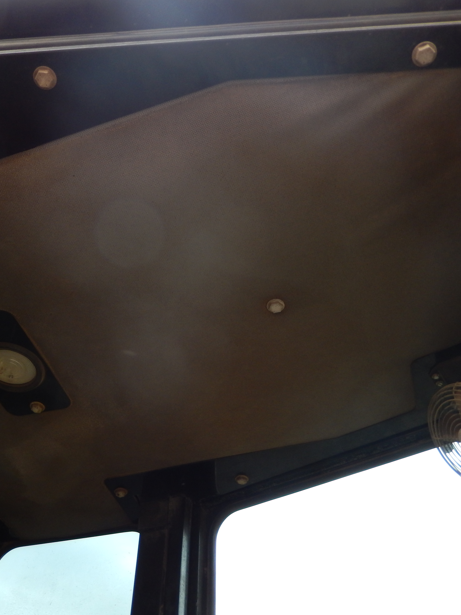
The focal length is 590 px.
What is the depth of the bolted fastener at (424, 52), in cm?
72.6
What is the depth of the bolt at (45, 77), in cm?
77.2
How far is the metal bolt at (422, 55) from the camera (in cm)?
72.6
